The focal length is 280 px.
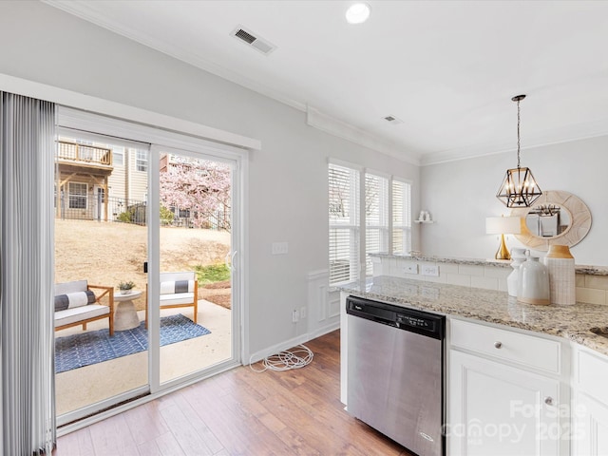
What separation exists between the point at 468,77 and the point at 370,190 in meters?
2.02

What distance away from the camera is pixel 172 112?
7.47 ft

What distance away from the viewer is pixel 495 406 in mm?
1364

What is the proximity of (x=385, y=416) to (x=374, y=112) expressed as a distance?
10.6ft

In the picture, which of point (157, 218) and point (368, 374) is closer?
point (368, 374)

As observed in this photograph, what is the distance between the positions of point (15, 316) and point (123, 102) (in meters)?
1.52

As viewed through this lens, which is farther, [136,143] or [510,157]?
[510,157]

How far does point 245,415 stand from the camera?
80.3 inches

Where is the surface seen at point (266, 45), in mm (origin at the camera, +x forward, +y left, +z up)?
(2244, 299, 1457)

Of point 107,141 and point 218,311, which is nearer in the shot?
point 107,141

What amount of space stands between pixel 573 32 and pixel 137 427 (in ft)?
13.7

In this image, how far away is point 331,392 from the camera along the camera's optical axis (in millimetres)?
2320

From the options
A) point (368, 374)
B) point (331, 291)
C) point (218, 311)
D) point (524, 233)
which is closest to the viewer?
point (368, 374)

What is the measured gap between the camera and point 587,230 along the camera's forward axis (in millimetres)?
3916

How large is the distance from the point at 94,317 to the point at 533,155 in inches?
233

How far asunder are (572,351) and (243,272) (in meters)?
2.32

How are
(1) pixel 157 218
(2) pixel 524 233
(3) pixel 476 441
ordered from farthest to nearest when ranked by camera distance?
(2) pixel 524 233
(1) pixel 157 218
(3) pixel 476 441

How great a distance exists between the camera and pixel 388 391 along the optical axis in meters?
1.74

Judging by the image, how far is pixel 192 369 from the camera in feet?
8.30

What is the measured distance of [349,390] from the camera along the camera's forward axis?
196cm

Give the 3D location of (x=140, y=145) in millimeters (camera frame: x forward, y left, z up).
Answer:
(2189, 1274, 639)

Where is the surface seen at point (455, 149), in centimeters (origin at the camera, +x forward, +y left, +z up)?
(516, -278, 144)

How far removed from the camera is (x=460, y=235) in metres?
5.20
